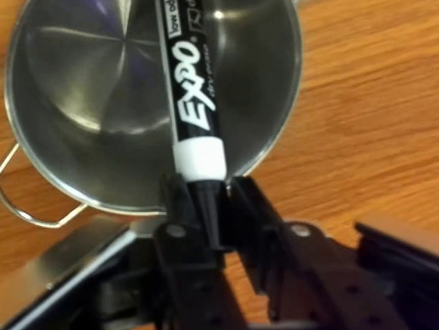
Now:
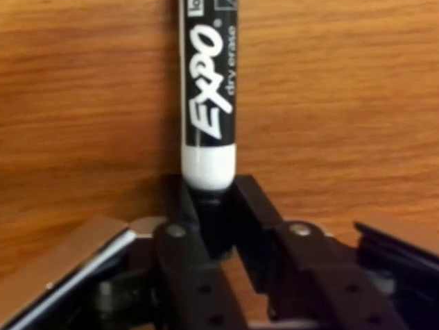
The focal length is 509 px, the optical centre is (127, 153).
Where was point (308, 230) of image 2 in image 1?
on the gripper
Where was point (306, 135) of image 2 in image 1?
out of view
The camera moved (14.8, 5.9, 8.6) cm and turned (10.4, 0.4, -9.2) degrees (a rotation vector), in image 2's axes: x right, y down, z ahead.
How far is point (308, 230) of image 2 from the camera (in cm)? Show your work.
Same point in image 1: it moves with the camera, so can't triangulate
Estimated depth ≈ 12.7 cm
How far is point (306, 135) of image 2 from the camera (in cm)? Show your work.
Same point in image 1: out of view, so can't triangulate
Estimated depth ≈ 18.3 cm
